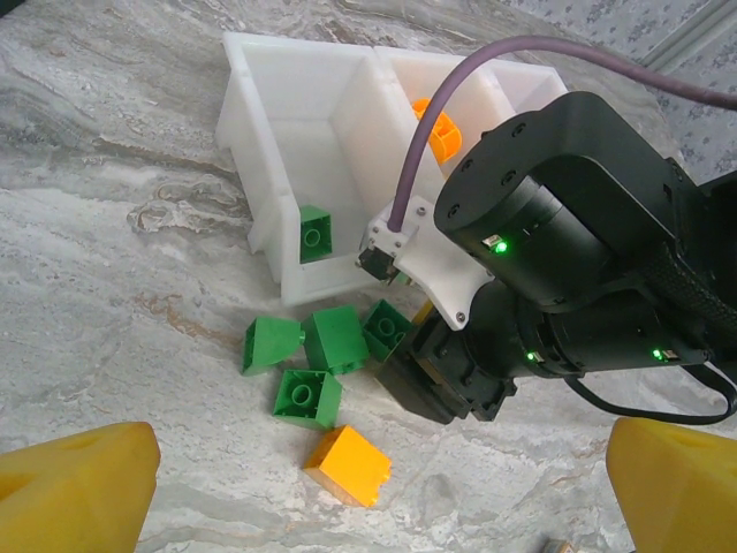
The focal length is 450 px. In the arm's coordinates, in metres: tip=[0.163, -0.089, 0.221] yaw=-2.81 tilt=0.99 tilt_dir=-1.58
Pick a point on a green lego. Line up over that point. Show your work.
Green lego: pixel (308, 398)
Where the gripper would land: (217, 481)
Offset right in the picture ≈ 0.044 m
Offset up in the picture ≈ 0.048 m
Picture right, in the arm's axes = (cos(yaw), sin(yaw)) = (cos(-2.81), sin(-2.81)) = (-0.946, -0.326)
Picture up, in the arm's axes = (-sin(yaw), cos(yaw)) = (0.326, -0.946)
Move = offset right × picture right + offset up × picture up = 0.044 × (-0.946, -0.326) + 0.048 × (0.326, -0.946) = (-0.026, -0.060) m
New position = tip + move = (0.163, -0.089) + (-0.026, -0.060) = (0.137, -0.149) m
Distance to move = √((-0.026)² + (-0.060)²) = 0.065 m
Already lined up (within 0.02 m)? 0.065 ≥ 0.02, so no
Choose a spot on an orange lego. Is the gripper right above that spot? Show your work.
Orange lego: pixel (347, 466)
Where the gripper would land: (217, 481)
Offset right in the picture ≈ 0.069 m
Offset up in the picture ≈ 0.009 m
Picture right, in the arm's axes = (cos(yaw), sin(yaw)) = (cos(-2.81), sin(-2.81)) = (-0.946, -0.326)
Picture up, in the arm's axes = (-sin(yaw), cos(yaw)) = (0.326, -0.946)
Move = offset right × picture right + offset up × picture up = 0.069 × (-0.946, -0.326) + 0.009 × (0.326, -0.946) = (-0.062, -0.031) m
New position = tip + move = (0.163, -0.089) + (-0.062, -0.031) = (0.101, -0.120) m
Distance to move = √((-0.062)² + (-0.031)²) = 0.069 m
Lined up (within 0.02 m)? 0.069 ≥ 0.02, so no
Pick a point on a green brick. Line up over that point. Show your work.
Green brick: pixel (387, 327)
Where the gripper would land: (217, 481)
Offset right in the picture ≈ 0.102 m
Offset up in the picture ≈ 0.106 m
Picture right, in the arm's axes = (cos(yaw), sin(yaw)) = (cos(-2.81), sin(-2.81)) = (-0.946, -0.326)
Picture up, in the arm's axes = (-sin(yaw), cos(yaw)) = (0.326, -0.946)
Move = offset right × picture right + offset up × picture up = 0.102 × (-0.946, -0.326) + 0.106 × (0.326, -0.946) = (-0.062, -0.134) m
New position = tip + move = (0.163, -0.089) + (-0.062, -0.134) = (0.101, -0.223) m
Distance to move = √((-0.062)² + (-0.134)²) = 0.148 m
Already lined up (within 0.02 m)? 0.148 ≥ 0.02, so no
